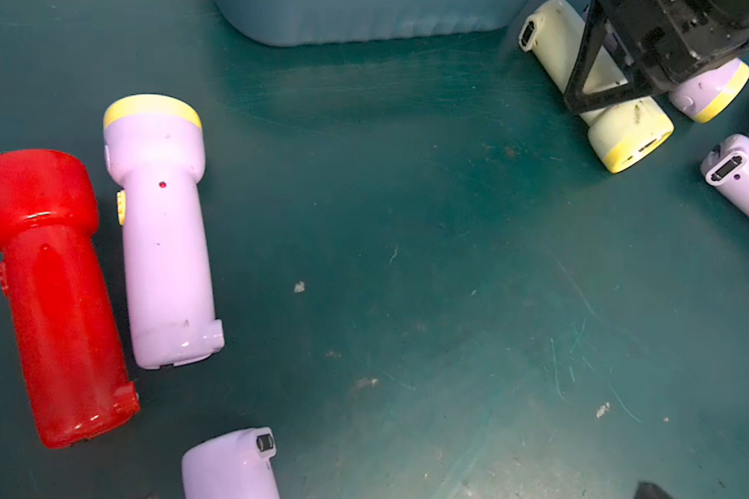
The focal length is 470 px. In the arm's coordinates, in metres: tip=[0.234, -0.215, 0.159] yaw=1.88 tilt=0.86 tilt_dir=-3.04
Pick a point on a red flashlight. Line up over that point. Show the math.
Red flashlight: at (34, 199)
Where the gripper would land: (326, 438)
Gap right in the image ≈ -0.130 m
Gap up in the image ≈ 0.089 m
Image right, in the arm's axes = (cos(yaw), sin(yaw)) = (cos(1.88), sin(1.88)) = (-0.304, 0.953)
Image up, in the arm's axes = (-sin(yaw), cos(yaw)) = (-0.953, -0.304)
Move = gap right × image right + gap up × image up = -0.130 × (-0.304, 0.953) + 0.089 × (-0.953, -0.304) = (-0.045, -0.151) m
Target = tip + move = (0.234, -0.215) + (-0.045, -0.151) = (0.189, -0.366) m
Length of the move = √((-0.045)² + (-0.151)²) = 0.158 m
Lined up to begin with (within 0.02 m)? 0.158 ≥ 0.02, so no
